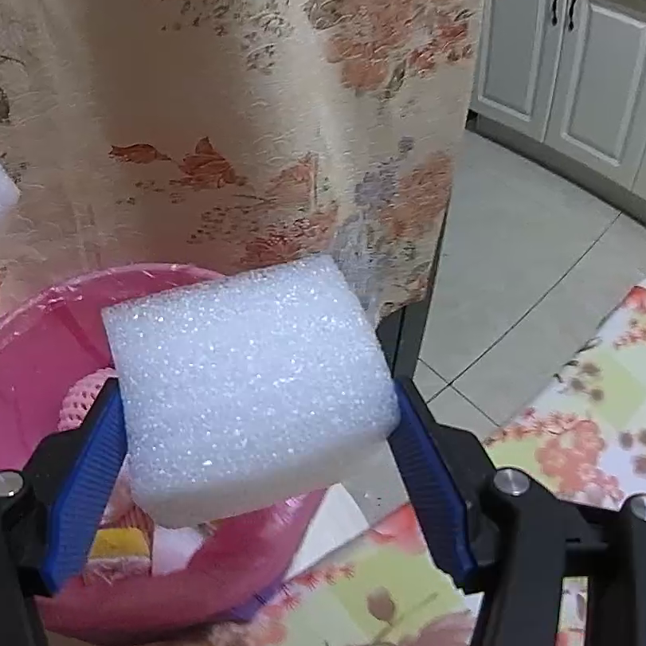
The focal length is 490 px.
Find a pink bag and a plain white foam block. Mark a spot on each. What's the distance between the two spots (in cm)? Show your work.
Pink bag: at (6, 393), depth ≈ 31.2 cm
Plain white foam block: at (254, 382), depth ≈ 10.9 cm
Offset across the image ≈ 19.2 cm
Depth offset = 31.2 - 10.9 = 20.3 cm
Straight-line distance = √(offset across the image² + depth offset²) = √(19.2² + 20.3²) = 27.9 cm
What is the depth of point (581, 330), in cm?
105.9
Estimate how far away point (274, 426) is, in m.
0.10
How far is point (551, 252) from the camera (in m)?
1.28
